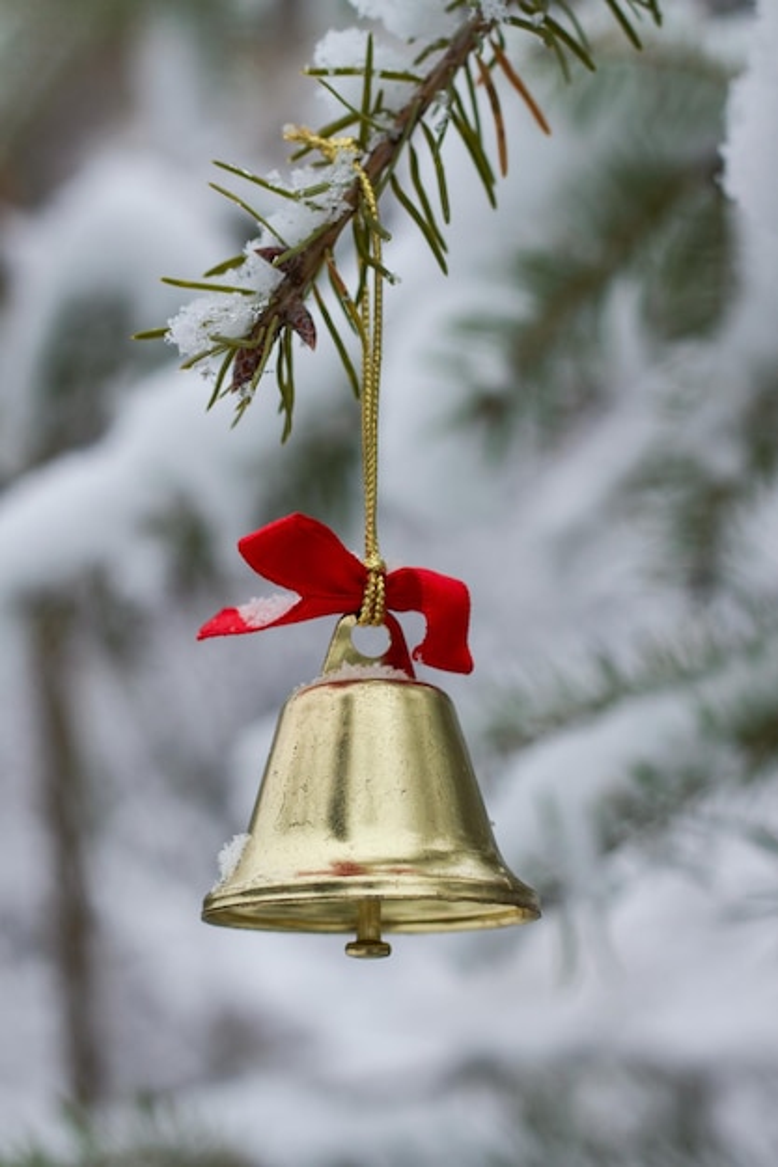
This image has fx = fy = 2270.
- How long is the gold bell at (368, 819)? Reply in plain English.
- A ruler laid along the gold bell at (368, 819) would read about 43 mm.
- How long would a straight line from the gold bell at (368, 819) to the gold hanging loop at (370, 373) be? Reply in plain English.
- distance from the gold bell at (368, 819) to the gold hanging loop at (370, 373) is roughly 56 mm
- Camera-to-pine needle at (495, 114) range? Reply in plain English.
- Looking through the camera, the pine needle at (495, 114) is about 279 mm away.
